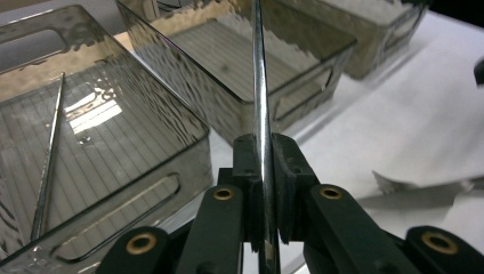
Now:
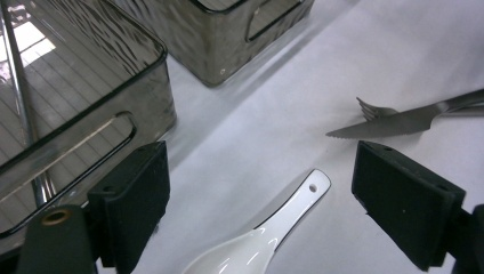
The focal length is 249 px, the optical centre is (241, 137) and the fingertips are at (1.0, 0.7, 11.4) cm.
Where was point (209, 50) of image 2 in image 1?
[242, 128]
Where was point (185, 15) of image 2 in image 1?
[226, 102]
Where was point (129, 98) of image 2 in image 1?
[179, 163]
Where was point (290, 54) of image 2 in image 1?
[314, 130]
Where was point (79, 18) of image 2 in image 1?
[151, 101]
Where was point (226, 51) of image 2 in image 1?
[256, 129]
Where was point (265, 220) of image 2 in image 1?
out of view
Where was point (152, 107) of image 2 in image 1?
[195, 170]
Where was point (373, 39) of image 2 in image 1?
[393, 119]
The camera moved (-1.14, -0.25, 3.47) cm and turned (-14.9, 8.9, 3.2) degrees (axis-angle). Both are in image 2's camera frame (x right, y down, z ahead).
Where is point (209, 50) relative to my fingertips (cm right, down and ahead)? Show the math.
Match in image 1: (242, 128)
Lens distortion: small, but there's too little parallax to triangulate reliably
Depth by eye ≈ 16.9 cm
Right of the camera = (x − centre x) × depth / focal length = (209 − 241) × 16.9 / 249 = -2.2 cm
Down from the camera = (y − centre y) × depth / focal length = (50 − 137) × 16.9 / 249 = -5.9 cm
Offset = (right, down, depth) − fingertips = (-2.2, -5.9, 16.9) − (1.0, 0.7, 11.4) = (-3.2, -6.6, 5.5) cm
Would the fingertips close on that exact spot? no
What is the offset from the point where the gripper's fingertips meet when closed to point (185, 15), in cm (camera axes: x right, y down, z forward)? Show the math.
Match in image 1: (226, 102)
Lens distortion: small, but there's too little parallax to triangulate reliably
Depth by eye ≈ 15.8 cm
Right of the camera = (x − centre x) × depth / focal length = (185 − 241) × 15.8 / 249 = -3.6 cm
Down from the camera = (y − centre y) × depth / focal length = (15 − 137) × 15.8 / 249 = -7.7 cm
Offset = (right, down, depth) − fingertips = (-3.6, -7.7, 15.8) − (1.0, 0.7, 11.4) = (-4.6, -8.4, 4.4) cm
Would the fingertips close on that exact spot? no
